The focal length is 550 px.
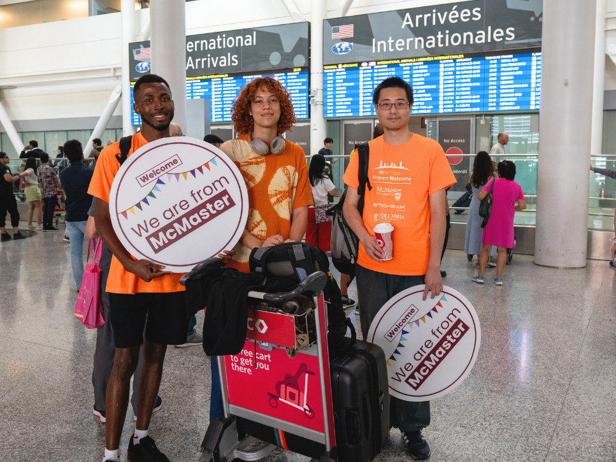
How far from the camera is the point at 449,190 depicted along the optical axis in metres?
8.59

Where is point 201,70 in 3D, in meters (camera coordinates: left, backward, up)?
(2.43, -12.45, 3.67)

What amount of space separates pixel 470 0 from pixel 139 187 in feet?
30.9

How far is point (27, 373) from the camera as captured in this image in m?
3.30

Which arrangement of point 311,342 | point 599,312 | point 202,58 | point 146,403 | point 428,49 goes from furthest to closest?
point 202,58, point 428,49, point 599,312, point 146,403, point 311,342

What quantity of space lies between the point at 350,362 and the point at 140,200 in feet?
3.17

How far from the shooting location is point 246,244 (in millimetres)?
2194

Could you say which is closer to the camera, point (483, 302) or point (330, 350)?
point (330, 350)

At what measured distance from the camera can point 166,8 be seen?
7.48 m

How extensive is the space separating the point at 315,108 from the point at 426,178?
9.42 m

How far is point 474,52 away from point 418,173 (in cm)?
858

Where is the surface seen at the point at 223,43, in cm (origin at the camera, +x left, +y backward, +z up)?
(188, -1214, 418)

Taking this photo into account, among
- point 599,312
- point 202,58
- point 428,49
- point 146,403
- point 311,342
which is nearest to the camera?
point 311,342

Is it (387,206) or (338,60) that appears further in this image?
(338,60)

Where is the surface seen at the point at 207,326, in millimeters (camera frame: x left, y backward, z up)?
(335, -1814, -318)

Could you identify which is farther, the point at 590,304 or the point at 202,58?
the point at 202,58

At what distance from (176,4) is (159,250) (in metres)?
6.52

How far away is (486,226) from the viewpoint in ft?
20.7

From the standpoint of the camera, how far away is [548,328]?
4.28 m

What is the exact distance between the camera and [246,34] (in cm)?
1185

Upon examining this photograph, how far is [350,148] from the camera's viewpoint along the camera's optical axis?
39.9 feet

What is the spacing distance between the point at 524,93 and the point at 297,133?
499 cm

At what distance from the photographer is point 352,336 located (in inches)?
82.6
